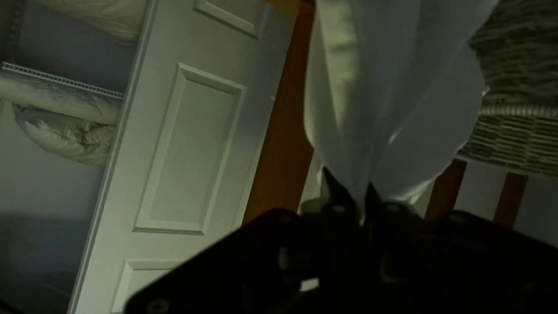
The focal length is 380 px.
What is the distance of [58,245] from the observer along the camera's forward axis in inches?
62.32

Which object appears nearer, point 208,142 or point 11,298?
point 208,142

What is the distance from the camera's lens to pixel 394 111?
150 mm

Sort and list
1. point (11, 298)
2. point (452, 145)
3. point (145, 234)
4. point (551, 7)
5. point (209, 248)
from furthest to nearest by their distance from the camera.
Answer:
point (11, 298) → point (145, 234) → point (551, 7) → point (452, 145) → point (209, 248)

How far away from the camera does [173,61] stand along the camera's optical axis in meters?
1.202

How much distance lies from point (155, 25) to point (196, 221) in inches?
26.32

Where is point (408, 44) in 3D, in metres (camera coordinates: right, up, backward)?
(0.049, 0.042, -0.144)

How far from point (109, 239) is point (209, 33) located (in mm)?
729

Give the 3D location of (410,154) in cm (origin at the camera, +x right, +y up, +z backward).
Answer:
(5.6, 0.1, -16.4)

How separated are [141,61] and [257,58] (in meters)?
0.410

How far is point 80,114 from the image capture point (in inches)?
53.11

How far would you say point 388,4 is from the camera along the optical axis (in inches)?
5.53

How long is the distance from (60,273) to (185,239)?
676 mm

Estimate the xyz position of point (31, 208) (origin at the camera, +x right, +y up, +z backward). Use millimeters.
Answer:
(-976, -204, -1497)

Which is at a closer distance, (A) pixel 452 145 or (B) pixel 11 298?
(A) pixel 452 145

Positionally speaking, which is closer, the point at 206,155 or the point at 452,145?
the point at 452,145

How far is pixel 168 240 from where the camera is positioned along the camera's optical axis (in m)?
1.313

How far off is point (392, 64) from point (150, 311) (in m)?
0.116

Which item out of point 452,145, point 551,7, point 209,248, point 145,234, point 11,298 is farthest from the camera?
point 11,298

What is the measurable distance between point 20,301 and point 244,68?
4.312 ft

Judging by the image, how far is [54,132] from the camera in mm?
1326

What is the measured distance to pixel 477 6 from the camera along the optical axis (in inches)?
5.54

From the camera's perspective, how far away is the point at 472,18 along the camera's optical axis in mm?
142
